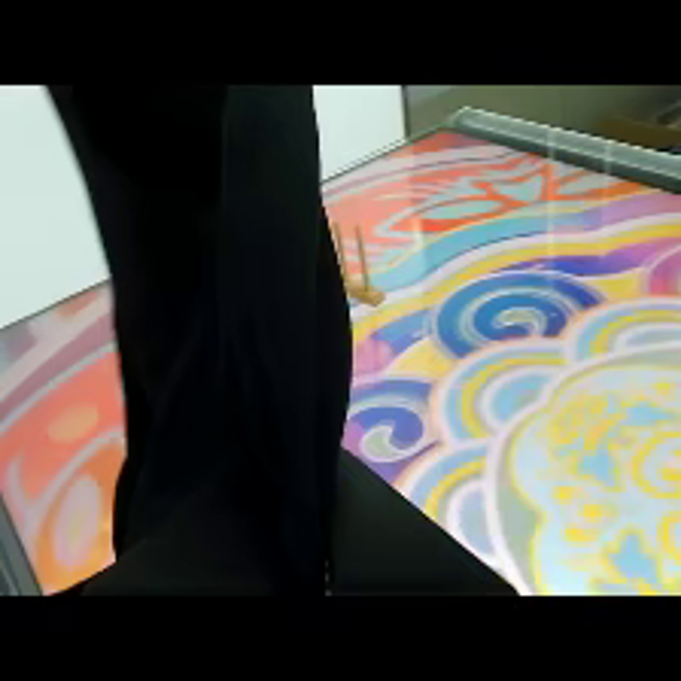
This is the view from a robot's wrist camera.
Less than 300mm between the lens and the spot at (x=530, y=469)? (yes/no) No.
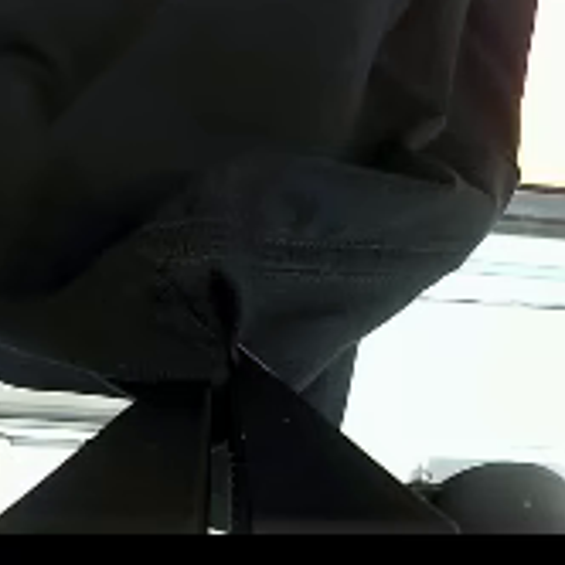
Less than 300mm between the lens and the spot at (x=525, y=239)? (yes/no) No.
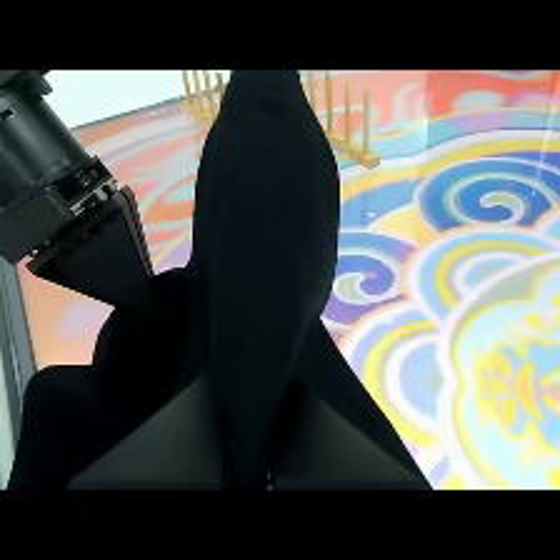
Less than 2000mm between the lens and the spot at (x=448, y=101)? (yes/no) Yes.
